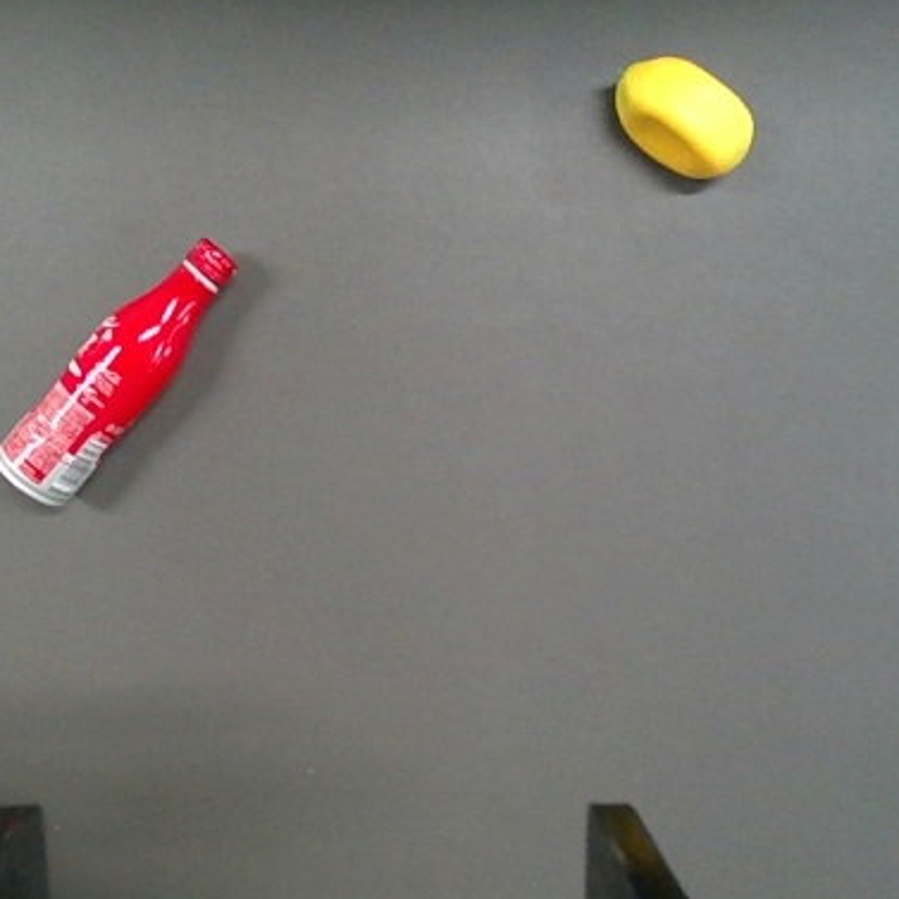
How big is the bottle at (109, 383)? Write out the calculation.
True size ≈ 18.8 cm
Edge pixels: (18, 488), (223, 252)
Apparent size = √((223 − 18)² + (488 − 252)²) = 313 px
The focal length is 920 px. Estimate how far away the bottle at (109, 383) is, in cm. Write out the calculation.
Depth = focal length × true size / apparent size = 920 × 18.8 / 313 = 55.3 cm
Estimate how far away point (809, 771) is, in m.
0.62
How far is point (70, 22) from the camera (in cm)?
56.5
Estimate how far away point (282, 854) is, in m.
0.63
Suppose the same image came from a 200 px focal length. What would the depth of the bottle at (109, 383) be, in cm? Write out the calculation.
Depth = focal length × true size / apparent size = 200 × 18.8 / 313 = 12.0 cm
